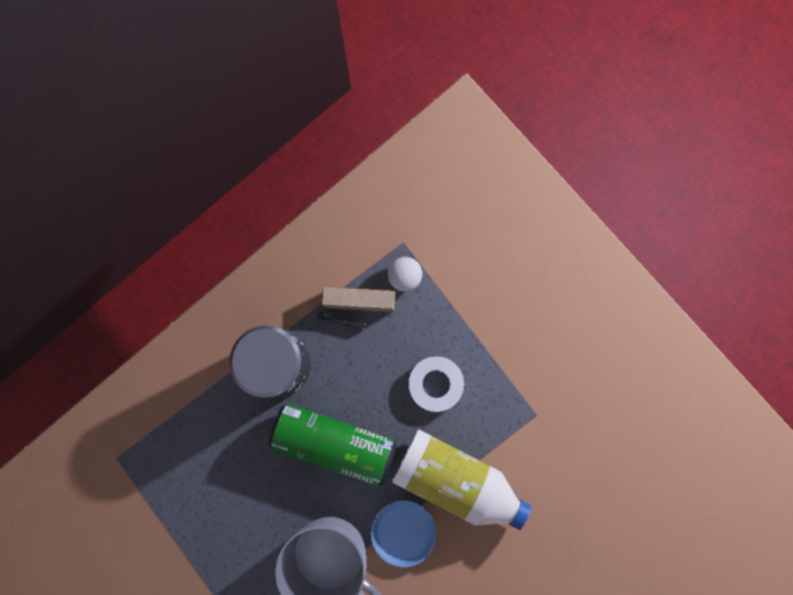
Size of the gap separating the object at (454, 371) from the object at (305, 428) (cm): 4.8
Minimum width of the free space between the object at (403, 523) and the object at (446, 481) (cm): 1.4
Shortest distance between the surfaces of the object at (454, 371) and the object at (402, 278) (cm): 7.9
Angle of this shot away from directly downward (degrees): 6
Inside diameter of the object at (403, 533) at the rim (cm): 6.9
